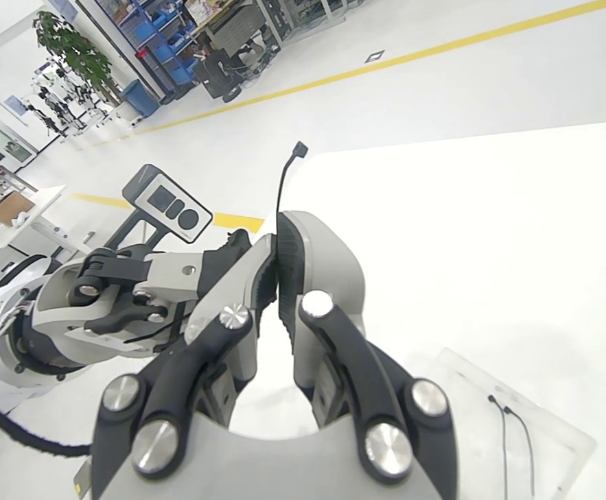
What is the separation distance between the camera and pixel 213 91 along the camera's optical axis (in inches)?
138.08

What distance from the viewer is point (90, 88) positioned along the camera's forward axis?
4758 mm

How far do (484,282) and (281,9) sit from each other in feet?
13.772

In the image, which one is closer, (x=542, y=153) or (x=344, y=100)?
(x=542, y=153)

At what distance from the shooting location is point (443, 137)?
4.828ft

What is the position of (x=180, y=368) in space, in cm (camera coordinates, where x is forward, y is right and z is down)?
(7.0, -2.9, 2.7)

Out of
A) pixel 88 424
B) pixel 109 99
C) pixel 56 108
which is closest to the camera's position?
pixel 88 424

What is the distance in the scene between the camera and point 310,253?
103 mm

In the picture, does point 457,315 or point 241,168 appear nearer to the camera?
point 457,315

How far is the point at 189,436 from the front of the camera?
0.200ft

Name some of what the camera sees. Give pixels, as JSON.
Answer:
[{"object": "black zip tie", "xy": [296, 150]}]

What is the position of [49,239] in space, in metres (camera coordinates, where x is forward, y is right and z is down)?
(2.430, -2.198, -0.093)

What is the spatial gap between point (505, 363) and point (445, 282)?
0.088 meters

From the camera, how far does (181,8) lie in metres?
3.605

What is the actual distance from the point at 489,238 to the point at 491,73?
1.710 metres

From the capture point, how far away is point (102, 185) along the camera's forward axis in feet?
11.582

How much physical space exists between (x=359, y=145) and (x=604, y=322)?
1.609 metres

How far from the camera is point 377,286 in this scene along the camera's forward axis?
1.216ft
